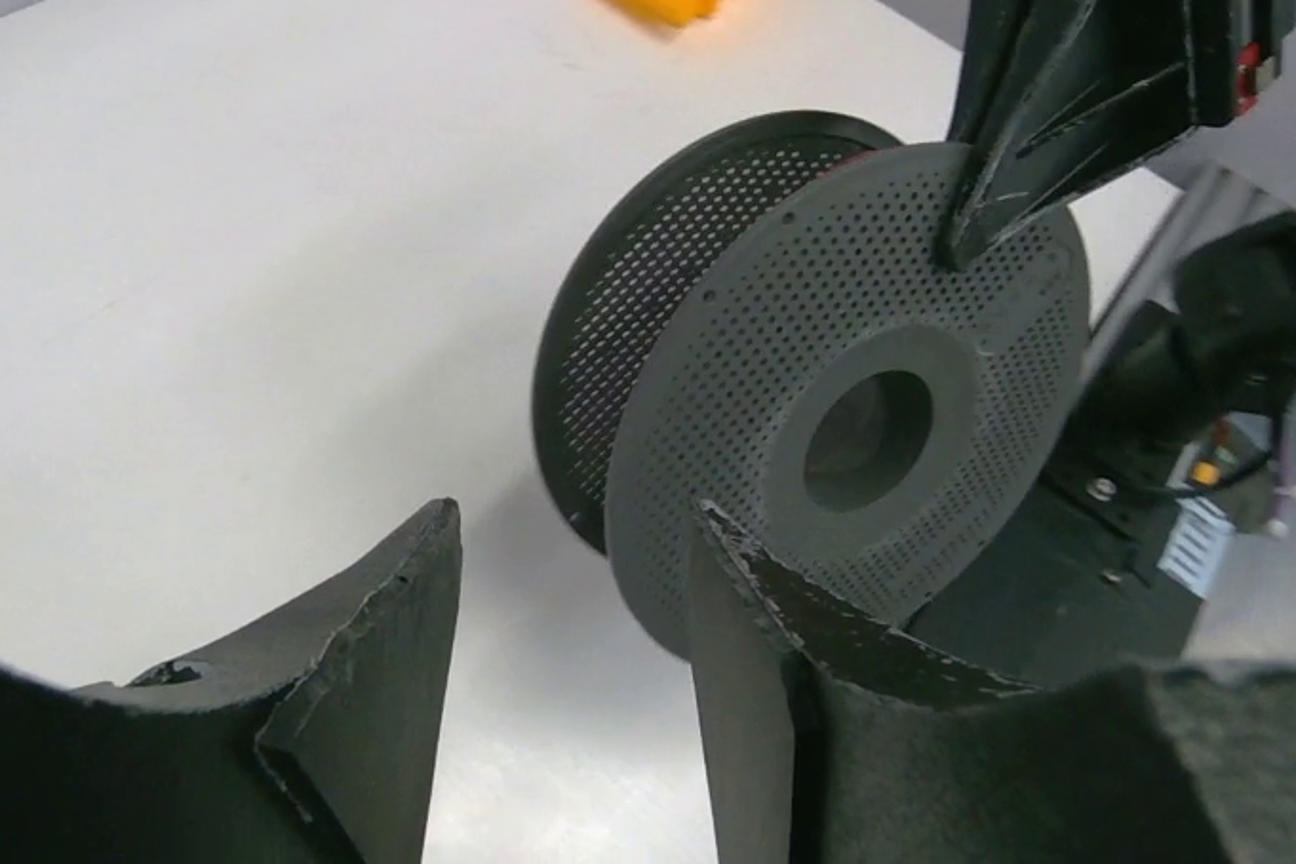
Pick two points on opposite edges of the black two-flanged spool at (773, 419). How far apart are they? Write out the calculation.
Actual size: about 17.0 cm
Opposite edges: (643, 625), (946, 146)
Size in pixels = sqrt((946 - 643)^2 + (625 - 146)^2) = 567 px
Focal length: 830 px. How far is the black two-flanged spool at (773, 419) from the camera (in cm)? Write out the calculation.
Depth = focal length * actual size / size in pixels = 830 * 17.0 / 567 = 24.9 cm
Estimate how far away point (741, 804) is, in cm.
9.6
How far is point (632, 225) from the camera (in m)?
0.281
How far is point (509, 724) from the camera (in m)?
0.394
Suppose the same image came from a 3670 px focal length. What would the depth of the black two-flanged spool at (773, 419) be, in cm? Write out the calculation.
Depth = focal length * actual size / size in pixels = 3670 * 17.0 / 567 = 110.0 cm
